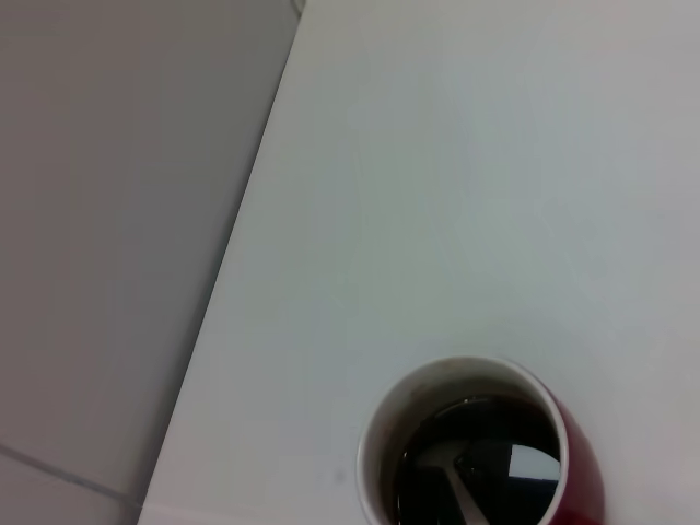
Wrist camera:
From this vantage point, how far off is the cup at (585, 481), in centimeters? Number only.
30
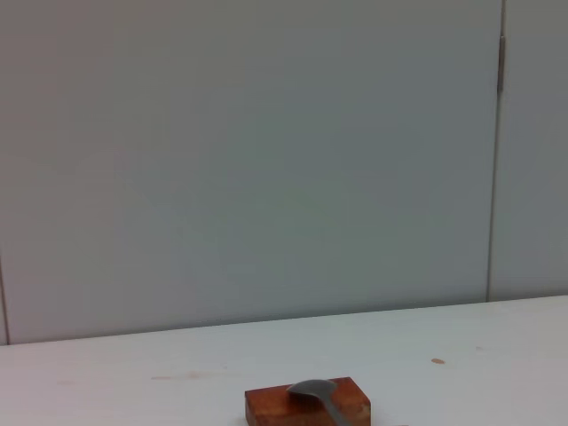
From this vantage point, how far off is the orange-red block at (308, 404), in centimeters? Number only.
29
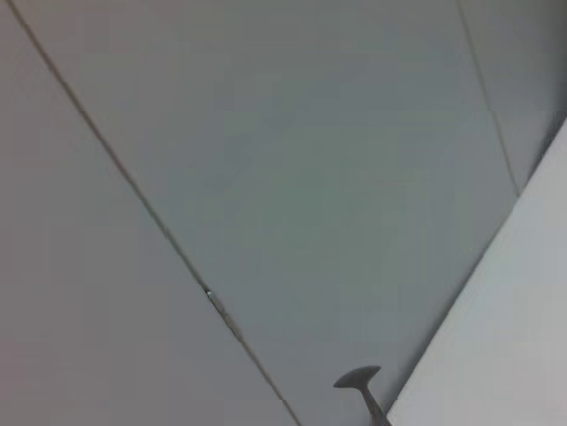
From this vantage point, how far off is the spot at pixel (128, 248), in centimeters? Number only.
30
